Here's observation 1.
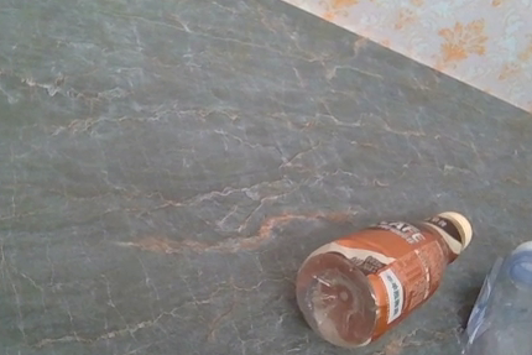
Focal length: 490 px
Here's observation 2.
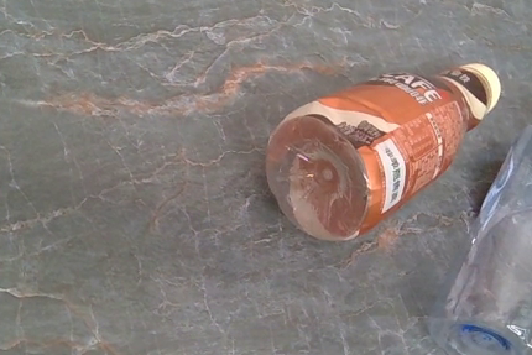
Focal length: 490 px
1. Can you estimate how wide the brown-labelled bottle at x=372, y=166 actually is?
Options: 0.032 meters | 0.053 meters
0.053 meters
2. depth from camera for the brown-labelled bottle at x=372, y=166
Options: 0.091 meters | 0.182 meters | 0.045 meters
0.182 meters
